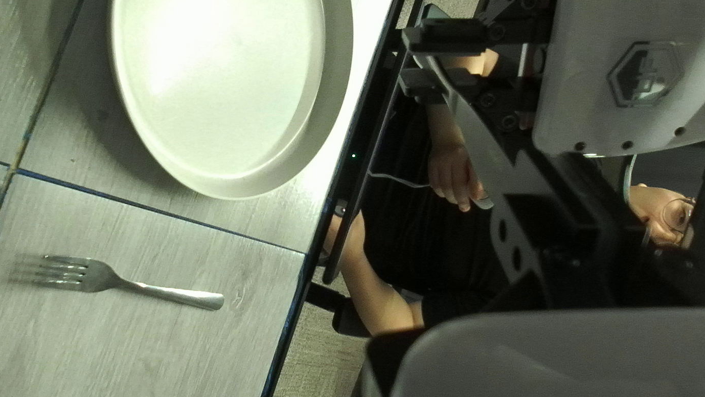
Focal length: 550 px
Prompt: Checking: how far is the person @ (x=455, y=244) from my camera right now (cm)? Answer in a sentence.
Response: The person @ (x=455, y=244) sits 104.2 centimeters from the camera.

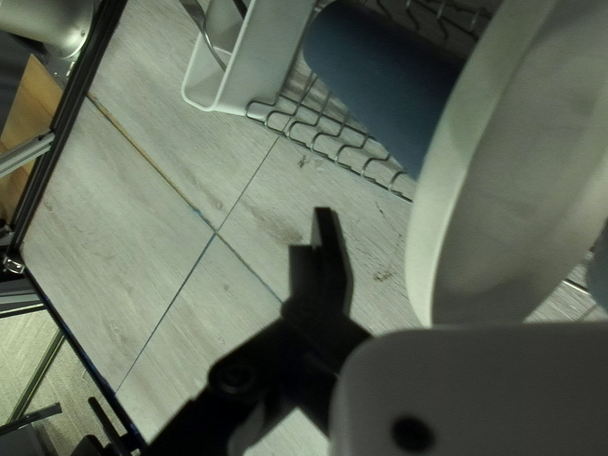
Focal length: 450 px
Prompt: Checking: how far is pixel (x=208, y=169) from my camera right now (cm)? Answer in a sentence.
Response: Pixel (x=208, y=169) sits 52.7 centimeters from the camera.

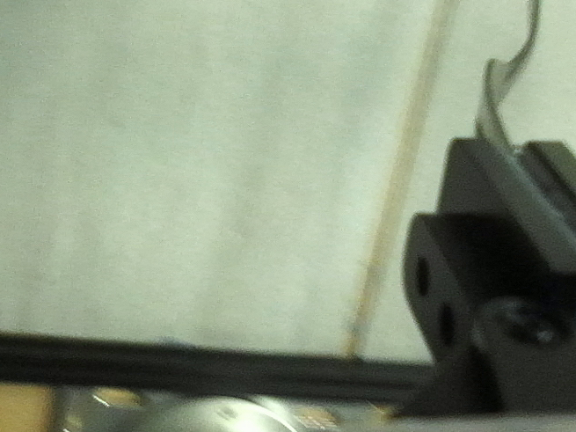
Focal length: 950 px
Prompt: Checking: how far is pixel (x=397, y=164) from my camera right now (cm)? Answer in a sentence.
Response: Pixel (x=397, y=164) sits 52.6 centimeters from the camera.

